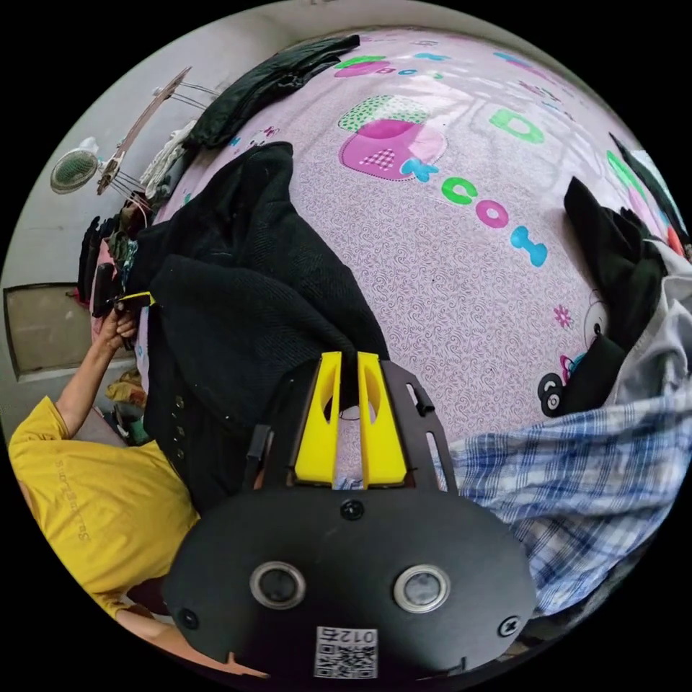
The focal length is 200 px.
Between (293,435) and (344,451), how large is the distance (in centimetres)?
19.5

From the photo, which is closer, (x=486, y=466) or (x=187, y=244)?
(x=486, y=466)

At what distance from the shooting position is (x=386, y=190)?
19.8 centimetres

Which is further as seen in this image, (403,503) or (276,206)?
(276,206)

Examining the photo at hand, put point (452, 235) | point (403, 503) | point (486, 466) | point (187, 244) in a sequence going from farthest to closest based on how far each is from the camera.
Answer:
point (187, 244)
point (452, 235)
point (486, 466)
point (403, 503)

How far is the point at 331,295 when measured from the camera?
17.6 centimetres

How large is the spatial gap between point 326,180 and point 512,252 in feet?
0.836

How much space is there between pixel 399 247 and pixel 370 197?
8.2 centimetres

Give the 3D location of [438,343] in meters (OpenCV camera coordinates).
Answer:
(0.092, -0.008, 0.192)

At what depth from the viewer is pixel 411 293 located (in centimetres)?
20.0

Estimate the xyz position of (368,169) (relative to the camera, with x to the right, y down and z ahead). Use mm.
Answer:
(28, -240, 202)

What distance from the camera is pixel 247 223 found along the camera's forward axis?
0.233 metres

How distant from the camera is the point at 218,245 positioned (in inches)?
10.71

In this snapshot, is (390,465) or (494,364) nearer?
(390,465)

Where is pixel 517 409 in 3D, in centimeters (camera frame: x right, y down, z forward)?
(17.9, 6.1, 16.3)

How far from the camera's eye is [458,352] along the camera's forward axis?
185 mm

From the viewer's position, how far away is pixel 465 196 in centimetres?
16.6

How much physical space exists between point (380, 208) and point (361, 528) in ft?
0.889

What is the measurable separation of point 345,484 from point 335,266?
0.852ft

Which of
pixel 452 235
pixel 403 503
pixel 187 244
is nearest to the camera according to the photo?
pixel 403 503

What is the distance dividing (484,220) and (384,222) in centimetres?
11.5

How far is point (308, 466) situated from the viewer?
0.060 metres

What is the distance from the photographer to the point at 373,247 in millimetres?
210
